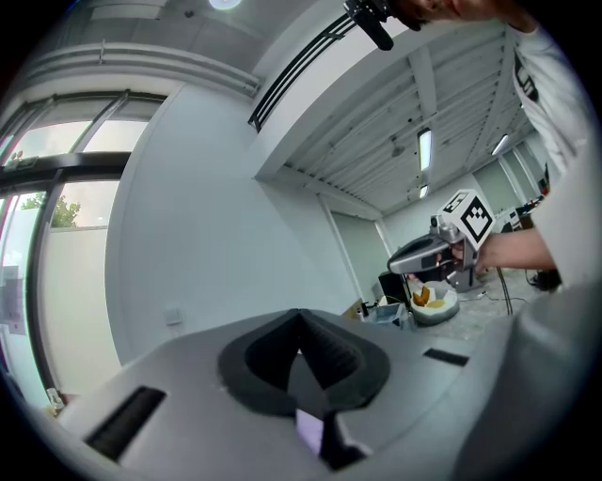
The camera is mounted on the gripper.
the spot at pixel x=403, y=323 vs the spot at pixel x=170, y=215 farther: spot at pixel x=403, y=323
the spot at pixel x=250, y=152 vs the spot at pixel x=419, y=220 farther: spot at pixel x=419, y=220
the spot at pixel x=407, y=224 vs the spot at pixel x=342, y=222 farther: spot at pixel x=407, y=224
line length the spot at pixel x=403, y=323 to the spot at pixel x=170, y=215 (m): 2.32
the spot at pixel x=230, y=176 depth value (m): 1.16
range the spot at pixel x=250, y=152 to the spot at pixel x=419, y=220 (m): 5.73
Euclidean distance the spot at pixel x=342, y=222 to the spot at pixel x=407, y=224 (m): 3.65
